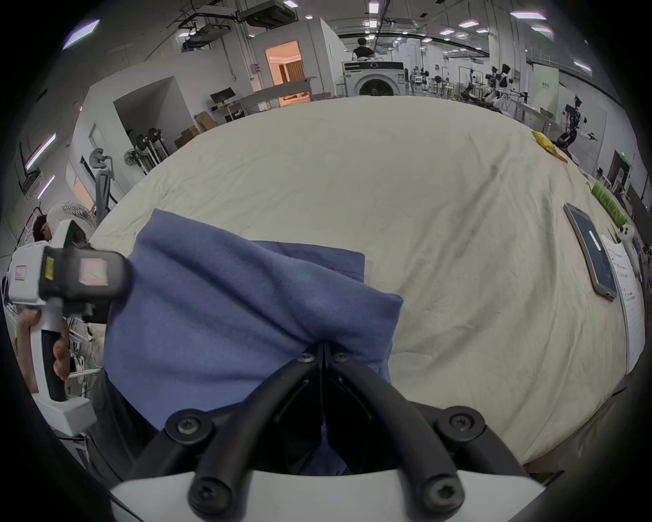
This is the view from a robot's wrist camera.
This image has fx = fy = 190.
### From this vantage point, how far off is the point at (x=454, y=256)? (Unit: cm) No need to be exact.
13 centimetres

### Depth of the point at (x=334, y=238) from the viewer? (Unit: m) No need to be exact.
0.16 metres

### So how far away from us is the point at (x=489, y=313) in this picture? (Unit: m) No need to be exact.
0.10 metres

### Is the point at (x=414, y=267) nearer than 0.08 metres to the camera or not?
No

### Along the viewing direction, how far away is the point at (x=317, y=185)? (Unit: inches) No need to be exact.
8 inches

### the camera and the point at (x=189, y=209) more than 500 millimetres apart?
No

